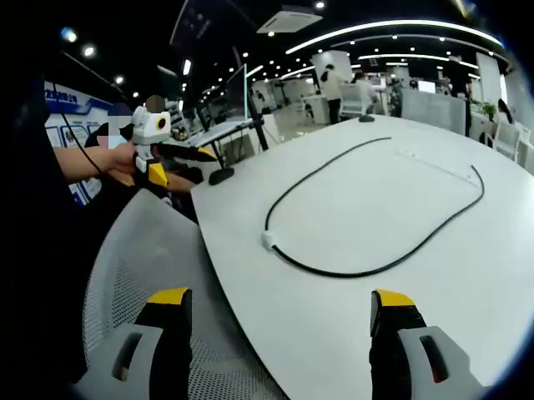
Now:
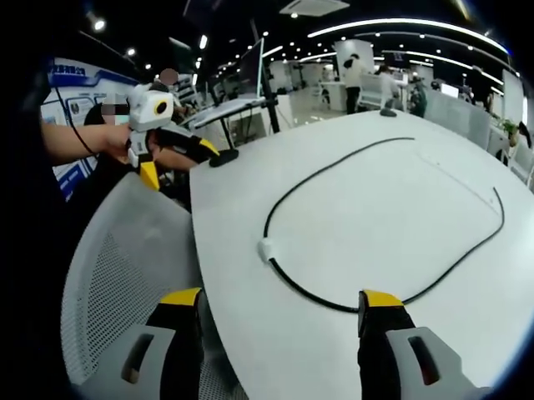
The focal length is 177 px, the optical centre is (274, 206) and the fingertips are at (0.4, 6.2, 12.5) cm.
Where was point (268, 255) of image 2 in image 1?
[270, 243]
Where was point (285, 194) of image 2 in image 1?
[280, 197]
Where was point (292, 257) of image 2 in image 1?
[292, 244]
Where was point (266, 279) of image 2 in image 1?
[271, 262]
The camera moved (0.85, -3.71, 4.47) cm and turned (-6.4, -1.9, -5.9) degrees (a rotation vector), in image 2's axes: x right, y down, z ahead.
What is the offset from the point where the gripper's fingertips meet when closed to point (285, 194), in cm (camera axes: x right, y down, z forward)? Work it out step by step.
Same point in image 1: (280, 197)
Lens distortion: small
Corrected for the turn = (280, 197) rotated by (6.4, 1.9, 5.9) degrees = (288, 178)
Shift in y = 178 − 194 = -16 px
Pixels from centre = 178 − 206 = -28 px
Depth = (focal length × move down − pixels from centre × move ahead) ÷ shift = (177 × (-3.71) − (-28) × 4.47) ÷ (-16) = (-656.67 − (-125.16)) ÷ (-16) = -531.51 ÷ (-16) = 33.2 cm
Right of the camera = (x − centre x) × depth ÷ focal length = (285 − 274) × 33.2 ÷ 177 = 2.1 cm
Down from the camera = (y − centre y) × depth ÷ focal length = (194 − 206) × 33.2 ÷ 177 = -2.3 cm
Offset = (right, down, depth) − fingertips = (2.1, -2.3, 33.2) − (0.4, 6.2, 12.5) = (1.7, -8.5, 20.7) cm
Between the fingers? no
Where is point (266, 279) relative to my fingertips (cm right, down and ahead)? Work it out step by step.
Same point in image 1: (271, 262)
Lens distortion: small
Corrected for the turn = (271, 262) rotated by (6.4, 1.9, 5.9) degrees = (272, 241)
Shift in y = 241 − 279 = -38 px
Pixels from centre = 241 − 206 = 35 px
Depth = (focal length × move down − pixels from centre × move ahead) ÷ shift = (177 × (-3.71) − 35 × 4.47) ÷ (-38) = (-656.67 − 156.45) ÷ (-38) = -813.12 ÷ (-38) = 21.4 cm
Right of the camera ≈ -1.1 cm
Down from the camera ≈ 9.4 cm
Offset = (right, down, depth) − fingertips = (-1.1, 9.4, 21.4) − (0.4, 6.2, 12.5) = (-1.5, 3.2, 8.9) cm
Between the fingers? no
